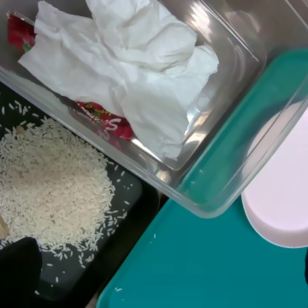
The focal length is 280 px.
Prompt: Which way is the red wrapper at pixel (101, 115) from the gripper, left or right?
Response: Left

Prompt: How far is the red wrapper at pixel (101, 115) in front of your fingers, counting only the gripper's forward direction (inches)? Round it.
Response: 7 inches

